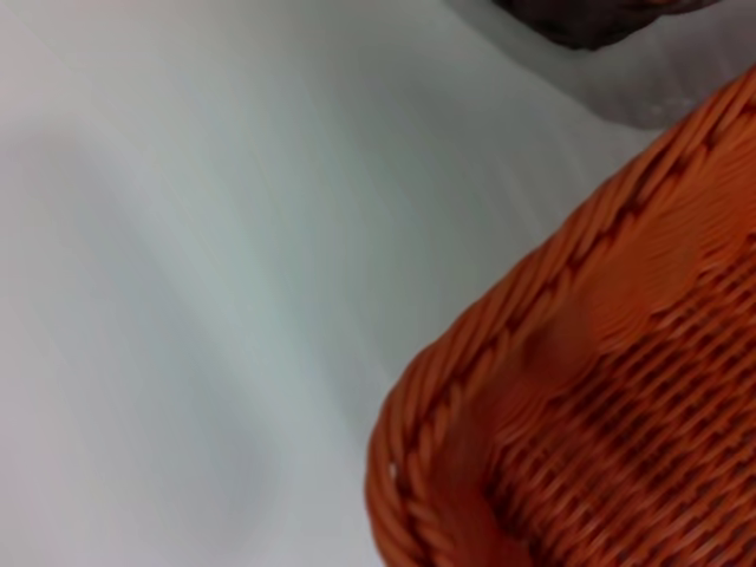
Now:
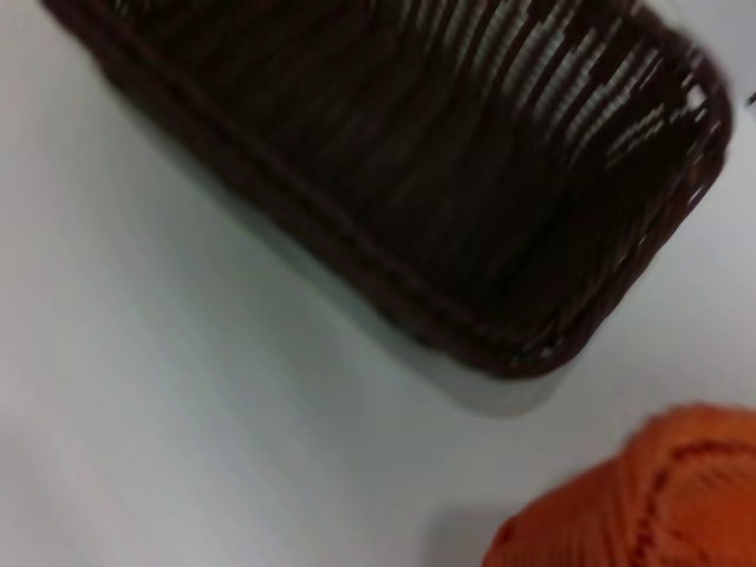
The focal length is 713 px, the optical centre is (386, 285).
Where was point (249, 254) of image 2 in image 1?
out of view
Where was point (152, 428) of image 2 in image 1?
[217, 149]
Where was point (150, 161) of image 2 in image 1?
out of view
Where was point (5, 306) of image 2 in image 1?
[51, 16]
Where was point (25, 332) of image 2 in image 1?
[73, 44]
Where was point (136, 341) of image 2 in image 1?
[194, 53]
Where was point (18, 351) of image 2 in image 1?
[67, 65]
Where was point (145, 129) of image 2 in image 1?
out of view
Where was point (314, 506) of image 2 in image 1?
[402, 238]
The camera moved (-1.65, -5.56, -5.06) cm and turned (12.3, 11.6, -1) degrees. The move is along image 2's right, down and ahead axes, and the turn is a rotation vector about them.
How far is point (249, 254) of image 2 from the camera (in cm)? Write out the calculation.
Match in image 1: out of view, so can't triangulate
Estimated depth ≈ 34.3 cm
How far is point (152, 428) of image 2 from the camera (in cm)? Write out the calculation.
Match in image 1: (217, 149)
Lens distortion: small
With the camera's turn undone = (217, 149) rotated by (-12.3, -11.6, 1) degrees = (60, 296)
Shift in y = 296 - 428 = -132 px
Pixels from centre = 296 - 285 = 11 px
Depth = (focal length · move down - pixels from centre · move ahead) / shift = (713 · (-5.56) - 11 · (-5.06)) / (-132) = (-3964.28 - (-55.66)) / (-132) = -3908.62 / (-132) = 29.6 cm
